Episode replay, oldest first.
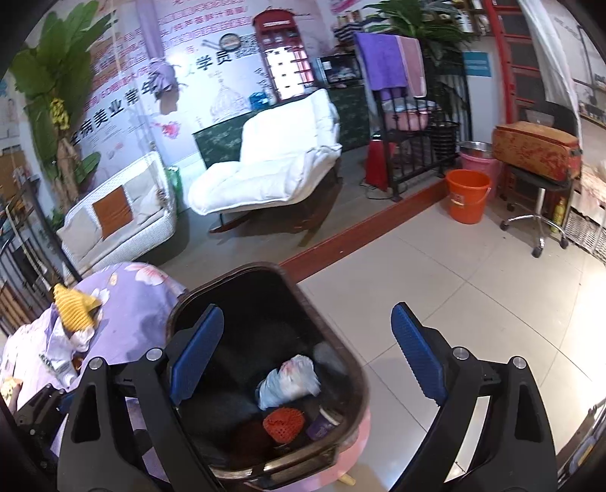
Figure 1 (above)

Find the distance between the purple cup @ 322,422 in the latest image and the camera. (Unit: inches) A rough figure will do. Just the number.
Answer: 13
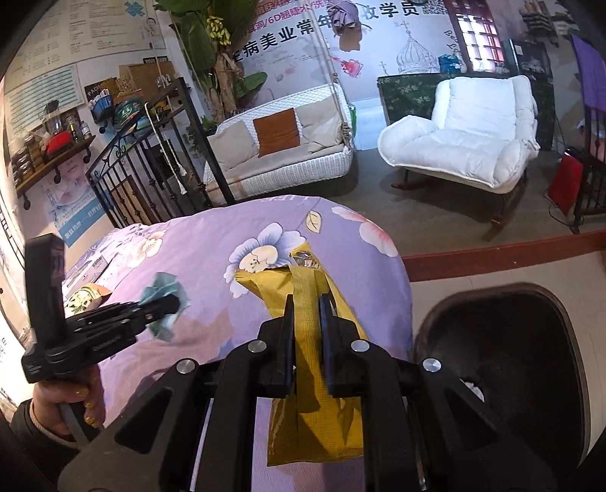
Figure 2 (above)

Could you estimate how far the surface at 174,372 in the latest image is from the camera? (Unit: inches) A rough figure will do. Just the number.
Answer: 2
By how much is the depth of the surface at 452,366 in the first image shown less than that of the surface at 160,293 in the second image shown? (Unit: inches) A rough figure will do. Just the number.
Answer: 5
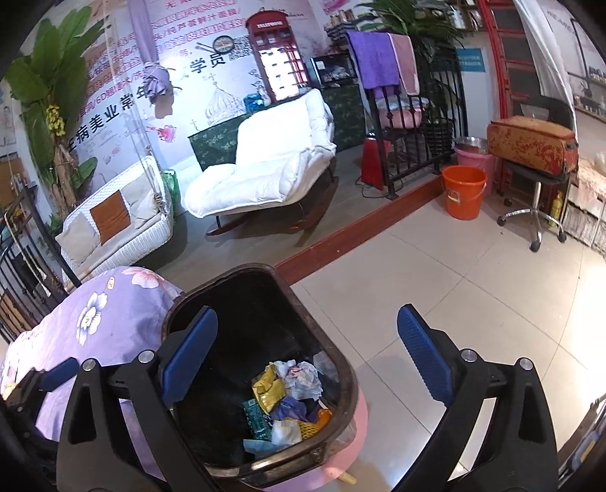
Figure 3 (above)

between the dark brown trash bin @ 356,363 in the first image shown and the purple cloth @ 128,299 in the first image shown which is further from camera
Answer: purple cloth
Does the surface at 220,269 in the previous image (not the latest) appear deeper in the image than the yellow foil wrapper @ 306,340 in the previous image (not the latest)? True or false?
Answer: True
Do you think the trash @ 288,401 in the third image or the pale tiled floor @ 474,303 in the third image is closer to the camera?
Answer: trash
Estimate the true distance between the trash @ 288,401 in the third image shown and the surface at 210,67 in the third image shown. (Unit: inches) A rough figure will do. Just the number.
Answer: 112
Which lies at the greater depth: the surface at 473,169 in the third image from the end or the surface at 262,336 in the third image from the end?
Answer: surface at 473,169 in the third image from the end
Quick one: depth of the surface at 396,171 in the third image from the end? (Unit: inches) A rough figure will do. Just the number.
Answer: 51
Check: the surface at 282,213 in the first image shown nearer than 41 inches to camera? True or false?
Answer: False
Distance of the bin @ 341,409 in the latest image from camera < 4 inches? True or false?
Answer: False
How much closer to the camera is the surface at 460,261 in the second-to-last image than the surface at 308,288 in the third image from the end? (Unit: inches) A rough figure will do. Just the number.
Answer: 11
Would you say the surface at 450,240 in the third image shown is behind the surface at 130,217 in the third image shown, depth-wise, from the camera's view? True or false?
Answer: False
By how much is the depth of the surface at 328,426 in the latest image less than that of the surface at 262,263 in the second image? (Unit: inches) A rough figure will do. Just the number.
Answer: 7
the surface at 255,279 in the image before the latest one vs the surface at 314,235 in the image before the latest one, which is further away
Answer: surface at 314,235 in the image before the latest one
